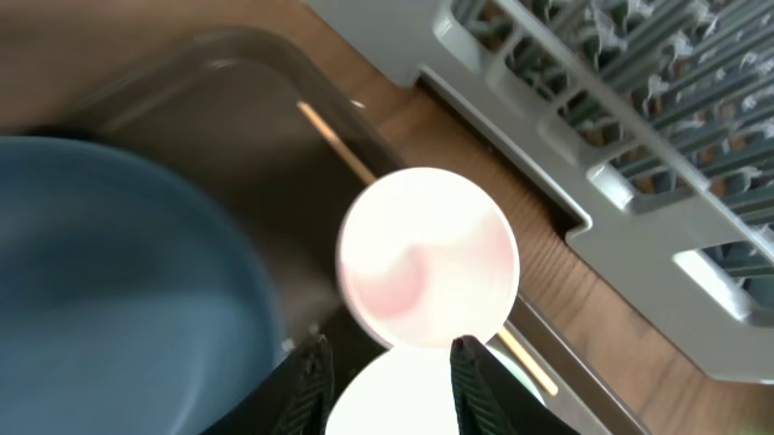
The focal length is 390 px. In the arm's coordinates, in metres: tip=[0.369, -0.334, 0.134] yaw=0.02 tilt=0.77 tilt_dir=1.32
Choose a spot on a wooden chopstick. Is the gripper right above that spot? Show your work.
Wooden chopstick: pixel (336, 144)
Spot straight below the gripper: (327, 341)
Offset right in the picture ≈ -0.002 m
Offset up in the picture ≈ 0.117 m
Picture right, in the arm's axes = (cos(yaw), sin(yaw)) = (cos(0.02), sin(0.02)) = (1.000, 0.020)
Picture up, in the arm's axes = (-sin(yaw), cos(yaw)) = (-0.020, 1.000)
Move = offset right × picture right + offset up × picture up = -0.002 × (1.000, 0.020) + 0.117 × (-0.020, 1.000) = (-0.004, 0.117) m
New position = tip + move = (0.369, -0.334) + (-0.004, 0.117) = (0.365, -0.217) m
Distance to move = √((-0.004)² + 0.117²) = 0.117 m
Lined up (within 0.02 m)? 0.117 ≥ 0.02, so no
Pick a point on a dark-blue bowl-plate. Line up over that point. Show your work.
Dark-blue bowl-plate: pixel (140, 334)
Spot straight below the gripper: (327, 341)
Offset right in the picture ≈ -0.094 m
Offset up in the picture ≈ 0.002 m
Picture right, in the arm's axes = (cos(yaw), sin(yaw)) = (cos(0.02), sin(0.02)) = (1.000, 0.020)
Picture up, in the arm's axes = (-sin(yaw), cos(yaw)) = (-0.020, 1.000)
Move = offset right × picture right + offset up × picture up = -0.094 × (1.000, 0.020) + 0.002 × (-0.020, 1.000) = (-0.094, 0.000) m
New position = tip + move = (0.369, -0.334) + (-0.094, 0.000) = (0.275, -0.334) m
Distance to move = √((-0.094)² + 0.000²) = 0.094 m
Lined up before moving (within 0.02 m)? 0.094 ≥ 0.02, so no
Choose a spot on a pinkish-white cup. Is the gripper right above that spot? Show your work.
Pinkish-white cup: pixel (428, 253)
Spot straight below the gripper: (327, 341)
Offset right in the picture ≈ 0.031 m
Offset up in the picture ≈ 0.037 m
Picture right, in the arm's axes = (cos(yaw), sin(yaw)) = (cos(0.02), sin(0.02)) = (1.000, 0.020)
Picture up, in the arm's axes = (-sin(yaw), cos(yaw)) = (-0.020, 1.000)
Move = offset right × picture right + offset up × picture up = 0.031 × (1.000, 0.020) + 0.037 × (-0.020, 1.000) = (0.030, 0.038) m
New position = tip + move = (0.369, -0.334) + (0.030, 0.038) = (0.399, -0.296) m
Distance to move = √(0.030² + 0.038²) = 0.048 m
Lined up (within 0.02 m)? 0.048 ≥ 0.02, so no
